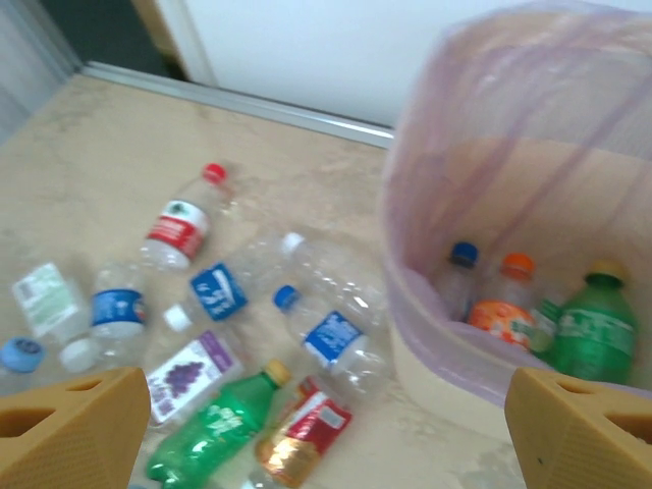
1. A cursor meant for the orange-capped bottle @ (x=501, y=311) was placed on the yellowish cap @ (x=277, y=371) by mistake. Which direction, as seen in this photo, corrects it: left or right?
right
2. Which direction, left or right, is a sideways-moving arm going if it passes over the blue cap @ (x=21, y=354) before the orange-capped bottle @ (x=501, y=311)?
right
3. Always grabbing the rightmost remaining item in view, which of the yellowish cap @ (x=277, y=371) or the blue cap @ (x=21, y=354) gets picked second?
the blue cap
